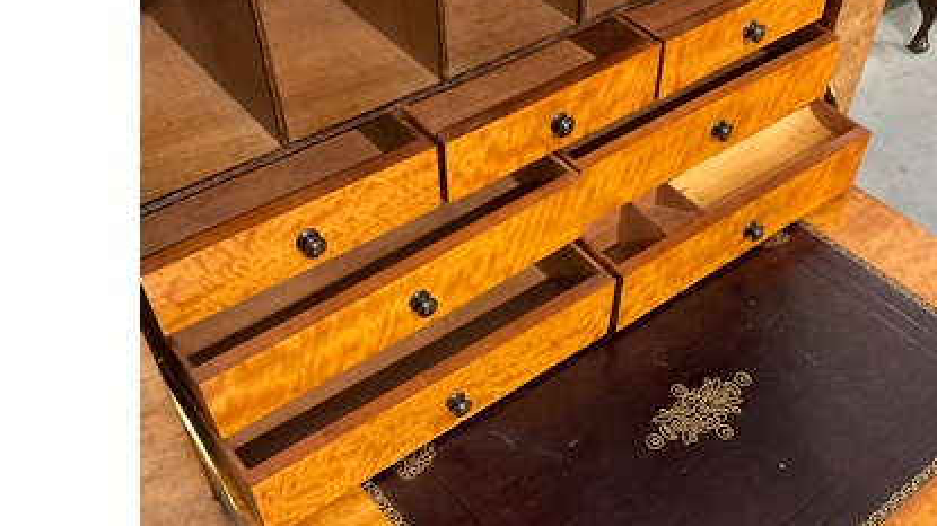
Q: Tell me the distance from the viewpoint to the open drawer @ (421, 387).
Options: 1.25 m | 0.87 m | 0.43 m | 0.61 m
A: 1.25 m
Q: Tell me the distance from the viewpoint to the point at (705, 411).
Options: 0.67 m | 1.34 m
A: 1.34 m
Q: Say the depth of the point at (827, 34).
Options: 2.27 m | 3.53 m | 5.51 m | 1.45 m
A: 1.45 m
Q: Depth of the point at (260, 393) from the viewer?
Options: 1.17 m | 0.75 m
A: 1.17 m
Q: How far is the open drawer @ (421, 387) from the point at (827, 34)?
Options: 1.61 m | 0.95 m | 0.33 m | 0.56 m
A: 0.56 m
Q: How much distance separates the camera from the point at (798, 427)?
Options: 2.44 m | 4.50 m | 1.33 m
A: 1.33 m
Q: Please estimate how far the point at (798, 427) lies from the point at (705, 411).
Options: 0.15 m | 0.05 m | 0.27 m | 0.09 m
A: 0.09 m
